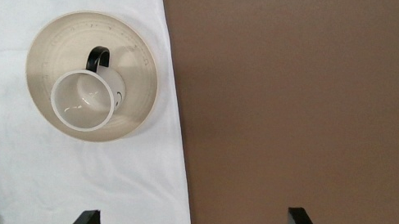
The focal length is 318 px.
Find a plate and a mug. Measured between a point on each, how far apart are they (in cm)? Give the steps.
Plate: at (136, 62), depth ≈ 54.7 cm
Mug: at (82, 101), depth ≈ 56.3 cm
Offset in the image plane ≈ 12.1 cm
Depth offset = 56.3 − 54.7 = 1.6 cm
Straight-line distance = √(offset in the image plane² + depth offset²) = √(12.1² + 1.6²) = 12.2 cm
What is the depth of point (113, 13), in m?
0.532
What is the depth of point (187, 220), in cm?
62.4
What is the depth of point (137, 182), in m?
0.604
